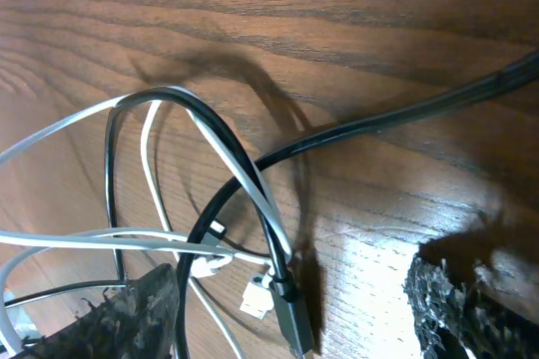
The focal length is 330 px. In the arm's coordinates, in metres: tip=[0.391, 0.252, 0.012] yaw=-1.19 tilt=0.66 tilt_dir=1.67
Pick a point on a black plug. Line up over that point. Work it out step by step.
Black plug: pixel (288, 299)
Going straight down, the gripper lands at: (334, 260)
Offset right in the image ≈ -0.011 m
Offset up in the image ≈ -0.015 m
Image right, in the arm's axes = (cos(yaw), sin(yaw)) = (cos(-1.19), sin(-1.19)) = (0.372, -0.928)
Image up, in the arm's axes = (-sin(yaw), cos(yaw)) = (0.928, 0.372)
Move = offset right · image right + offset up · image up = -0.011 · (0.372, -0.928) + (-0.015) · (0.928, 0.372) = (-0.018, 0.005) m
New position = tip + move = (0.391, 0.252) + (-0.018, 0.005) = (0.373, 0.257) m
Distance to move = √((-0.018)² + 0.005²) = 0.019 m
Lined up to begin with (within 0.02 m)? 0.019 < 0.02, so yes
